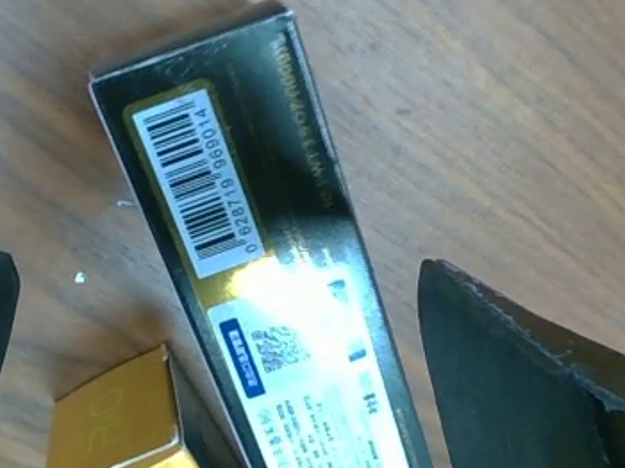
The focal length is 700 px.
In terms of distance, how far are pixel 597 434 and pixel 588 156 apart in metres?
0.17

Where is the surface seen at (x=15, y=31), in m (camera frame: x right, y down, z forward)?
(-0.078, -0.053, 0.172)

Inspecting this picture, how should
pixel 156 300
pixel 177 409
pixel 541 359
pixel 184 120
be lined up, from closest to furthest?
pixel 541 359 < pixel 184 120 < pixel 177 409 < pixel 156 300

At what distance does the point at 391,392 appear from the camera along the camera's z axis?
19.0 cm

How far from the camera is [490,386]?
111mm

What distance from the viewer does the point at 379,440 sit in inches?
7.66

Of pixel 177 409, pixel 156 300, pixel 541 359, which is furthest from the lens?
pixel 156 300

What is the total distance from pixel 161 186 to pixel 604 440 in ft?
0.35

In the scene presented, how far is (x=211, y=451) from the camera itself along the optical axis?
20.2 centimetres

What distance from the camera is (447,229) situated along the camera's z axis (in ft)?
0.74

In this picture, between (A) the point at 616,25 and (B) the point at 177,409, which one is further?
(A) the point at 616,25

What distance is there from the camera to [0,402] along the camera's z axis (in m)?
0.21

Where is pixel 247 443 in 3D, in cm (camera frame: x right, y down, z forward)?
(-1.7, 5.4, 18.6)

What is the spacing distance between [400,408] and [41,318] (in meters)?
0.11

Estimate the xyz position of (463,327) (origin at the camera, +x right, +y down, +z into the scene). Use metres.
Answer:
(0.025, 0.016, 0.124)

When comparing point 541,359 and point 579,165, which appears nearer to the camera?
point 541,359

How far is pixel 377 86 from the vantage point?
203mm

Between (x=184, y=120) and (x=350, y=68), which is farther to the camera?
(x=350, y=68)

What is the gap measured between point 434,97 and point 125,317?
114 millimetres

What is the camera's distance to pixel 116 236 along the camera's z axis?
0.655ft

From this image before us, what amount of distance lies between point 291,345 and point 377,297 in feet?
0.08

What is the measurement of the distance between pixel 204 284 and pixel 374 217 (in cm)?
7.0

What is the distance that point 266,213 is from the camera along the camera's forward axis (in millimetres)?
163
